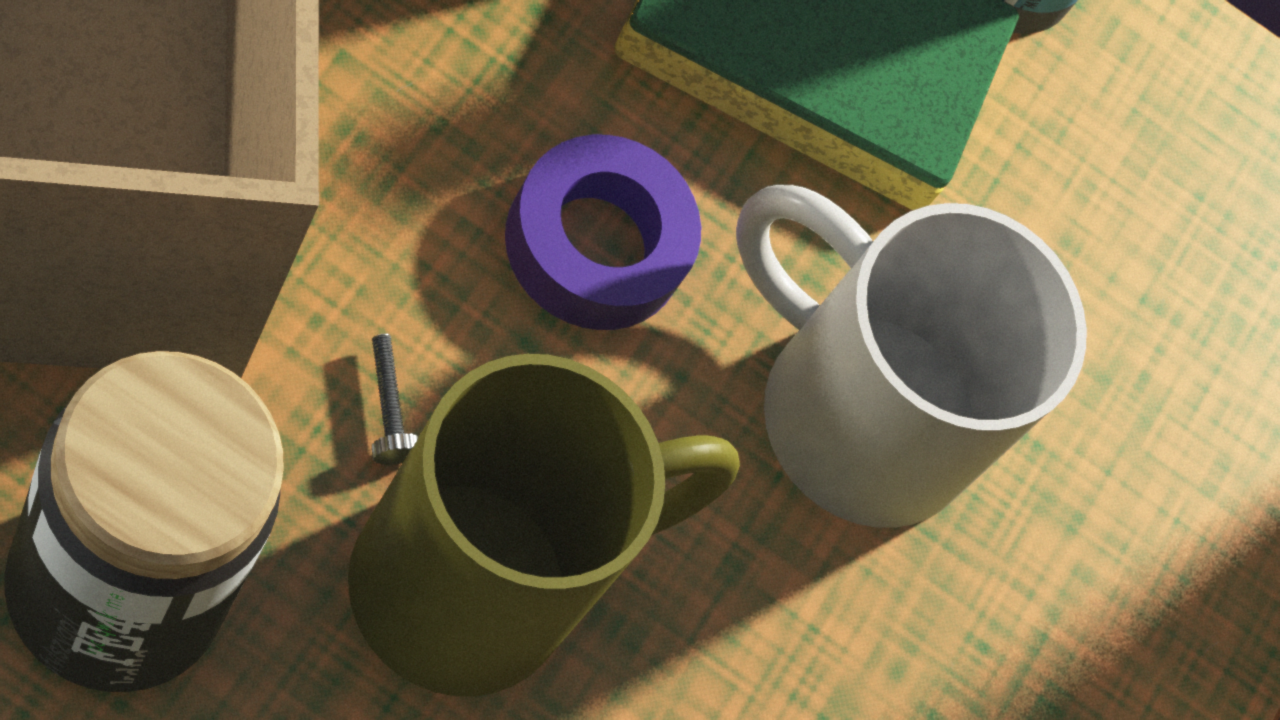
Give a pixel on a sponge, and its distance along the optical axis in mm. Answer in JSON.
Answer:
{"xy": [836, 76], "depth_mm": 985}

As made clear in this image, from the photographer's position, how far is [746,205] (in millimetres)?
929

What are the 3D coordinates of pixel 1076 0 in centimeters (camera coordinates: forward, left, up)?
(103.2, -14.4, 11.8)

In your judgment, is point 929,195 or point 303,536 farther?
point 929,195

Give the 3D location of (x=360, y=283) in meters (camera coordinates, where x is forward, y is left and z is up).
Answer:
(0.939, 0.084, 0.023)

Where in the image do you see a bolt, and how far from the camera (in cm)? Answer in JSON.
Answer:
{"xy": [390, 406], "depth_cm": 91.6}

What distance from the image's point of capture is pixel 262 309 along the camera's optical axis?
87.1cm

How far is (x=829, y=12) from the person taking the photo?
99.4cm

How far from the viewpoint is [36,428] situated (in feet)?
2.929

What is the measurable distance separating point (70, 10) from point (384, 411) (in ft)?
0.514

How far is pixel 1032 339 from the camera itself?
933 millimetres

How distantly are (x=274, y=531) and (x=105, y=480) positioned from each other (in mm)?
130

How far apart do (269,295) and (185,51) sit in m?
0.120

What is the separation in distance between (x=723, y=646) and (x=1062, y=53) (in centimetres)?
24.9

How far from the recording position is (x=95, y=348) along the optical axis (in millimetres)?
891

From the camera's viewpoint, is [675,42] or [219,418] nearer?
[219,418]

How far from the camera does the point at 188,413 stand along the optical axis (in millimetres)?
788

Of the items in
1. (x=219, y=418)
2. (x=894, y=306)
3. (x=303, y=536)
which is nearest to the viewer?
(x=219, y=418)

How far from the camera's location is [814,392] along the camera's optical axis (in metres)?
0.921
